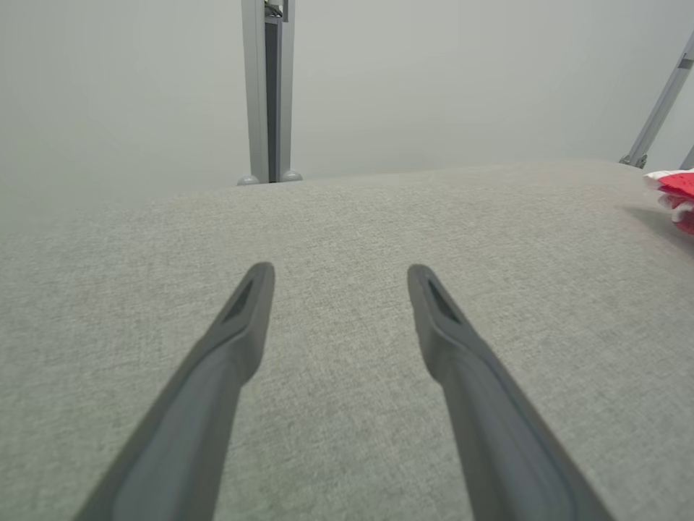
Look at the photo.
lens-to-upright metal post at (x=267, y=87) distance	53.8 centimeters.
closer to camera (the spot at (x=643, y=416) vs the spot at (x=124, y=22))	The spot at (x=643, y=416).
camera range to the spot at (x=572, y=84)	74.0 centimeters.
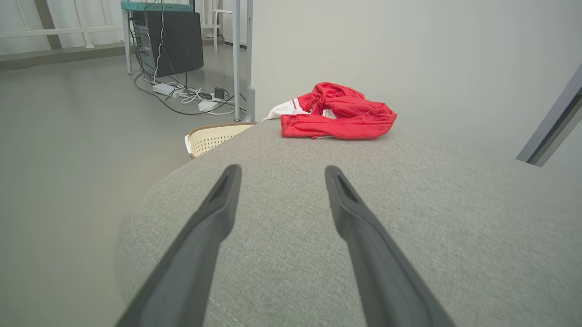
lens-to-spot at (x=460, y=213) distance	24.7 centimeters.
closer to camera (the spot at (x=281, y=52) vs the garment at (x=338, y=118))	The garment at (x=338, y=118).
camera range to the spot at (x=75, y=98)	151.5 centimeters.
